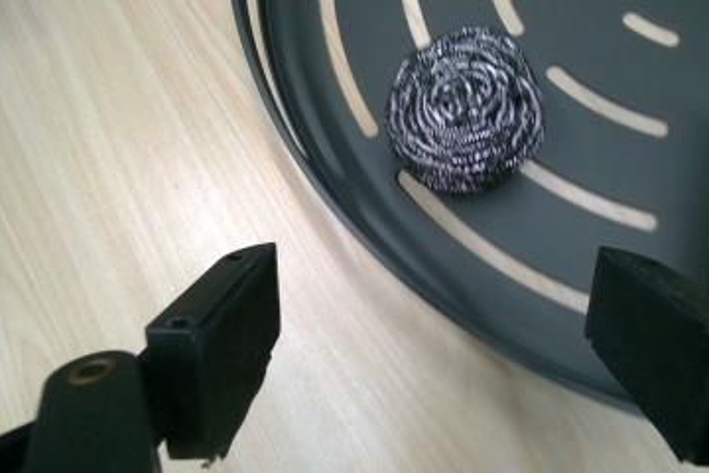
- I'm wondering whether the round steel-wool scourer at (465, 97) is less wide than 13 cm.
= yes
